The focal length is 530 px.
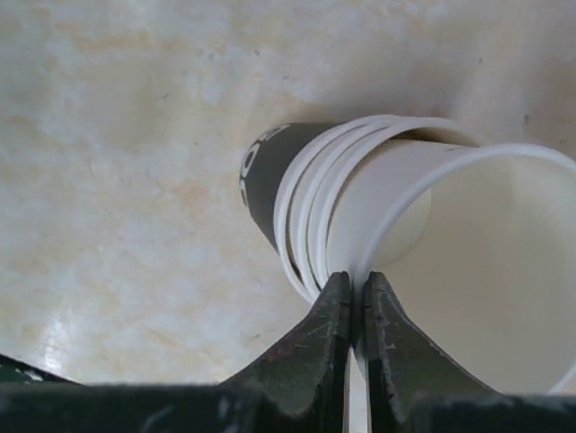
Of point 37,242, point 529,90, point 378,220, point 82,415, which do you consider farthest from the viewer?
point 37,242

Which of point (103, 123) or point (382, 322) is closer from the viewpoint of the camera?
point (382, 322)

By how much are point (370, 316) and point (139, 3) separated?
0.936 feet

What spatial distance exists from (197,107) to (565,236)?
24.2 centimetres

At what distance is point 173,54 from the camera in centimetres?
33.5

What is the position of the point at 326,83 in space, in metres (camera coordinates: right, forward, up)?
(0.024, 0.320, 0.080)

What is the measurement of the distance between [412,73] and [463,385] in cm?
26.2

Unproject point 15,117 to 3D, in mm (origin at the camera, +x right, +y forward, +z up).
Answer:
(-172, 371, 64)

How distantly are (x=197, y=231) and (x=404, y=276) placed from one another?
180 millimetres

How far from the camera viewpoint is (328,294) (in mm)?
122

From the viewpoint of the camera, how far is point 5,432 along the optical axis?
0.116 ft

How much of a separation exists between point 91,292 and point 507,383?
0.313 meters

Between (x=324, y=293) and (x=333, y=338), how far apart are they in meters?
0.028

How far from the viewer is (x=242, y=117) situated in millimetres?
338

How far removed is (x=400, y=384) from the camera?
7.3cm

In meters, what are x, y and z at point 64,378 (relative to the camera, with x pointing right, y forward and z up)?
(-0.165, 0.431, -0.121)

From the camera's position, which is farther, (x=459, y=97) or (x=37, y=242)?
(x=37, y=242)

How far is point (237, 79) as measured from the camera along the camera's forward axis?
0.331 meters

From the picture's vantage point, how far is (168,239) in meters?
0.375

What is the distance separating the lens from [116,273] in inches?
15.44

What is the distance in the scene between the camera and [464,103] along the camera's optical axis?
305 millimetres

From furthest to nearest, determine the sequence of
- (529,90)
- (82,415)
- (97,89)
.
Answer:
1. (97,89)
2. (529,90)
3. (82,415)

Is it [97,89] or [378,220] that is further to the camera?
[97,89]
